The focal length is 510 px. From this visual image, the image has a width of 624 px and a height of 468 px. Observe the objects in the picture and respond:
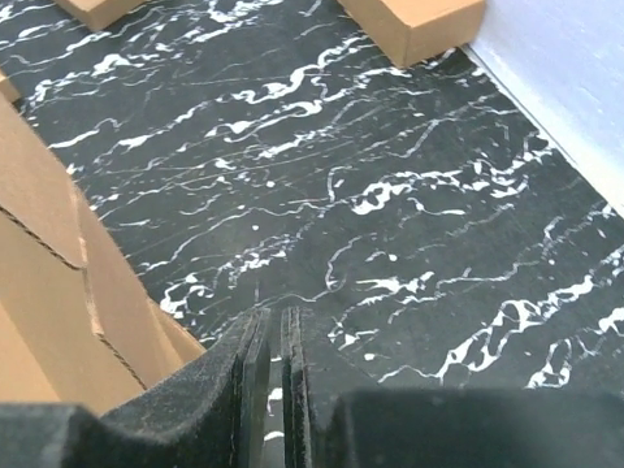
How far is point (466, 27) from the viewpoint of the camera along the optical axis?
54.5 centimetres

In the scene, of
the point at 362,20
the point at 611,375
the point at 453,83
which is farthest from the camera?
the point at 362,20

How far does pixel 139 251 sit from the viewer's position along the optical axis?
46.2 cm

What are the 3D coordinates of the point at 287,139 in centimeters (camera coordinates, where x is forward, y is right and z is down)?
(51.5, -2.4, -9.3)

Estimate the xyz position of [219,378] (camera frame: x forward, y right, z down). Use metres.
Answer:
(0.087, -0.016, 0.025)

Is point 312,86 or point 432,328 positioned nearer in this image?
point 432,328

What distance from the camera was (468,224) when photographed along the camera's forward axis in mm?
456

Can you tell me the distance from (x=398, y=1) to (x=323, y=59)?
0.095 meters

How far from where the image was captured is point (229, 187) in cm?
49.0

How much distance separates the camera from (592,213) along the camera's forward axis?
0.454 m

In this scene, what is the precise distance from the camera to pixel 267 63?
0.569m

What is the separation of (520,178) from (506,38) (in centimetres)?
15.3

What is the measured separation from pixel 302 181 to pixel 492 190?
0.175 meters

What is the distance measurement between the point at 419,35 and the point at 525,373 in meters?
0.338

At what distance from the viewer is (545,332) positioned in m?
0.404

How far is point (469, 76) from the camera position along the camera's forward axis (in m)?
0.543

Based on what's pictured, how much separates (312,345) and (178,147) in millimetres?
446

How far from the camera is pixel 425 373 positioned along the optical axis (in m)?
0.393

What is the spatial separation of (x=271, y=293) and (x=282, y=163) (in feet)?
0.447

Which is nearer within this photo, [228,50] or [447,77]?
[447,77]

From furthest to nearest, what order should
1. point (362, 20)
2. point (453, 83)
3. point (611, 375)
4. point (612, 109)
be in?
point (362, 20) > point (453, 83) > point (612, 109) > point (611, 375)

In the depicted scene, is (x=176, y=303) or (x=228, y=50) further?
(x=228, y=50)

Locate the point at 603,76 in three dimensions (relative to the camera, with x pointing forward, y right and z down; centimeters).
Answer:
(44.5, 24.9, -13.4)
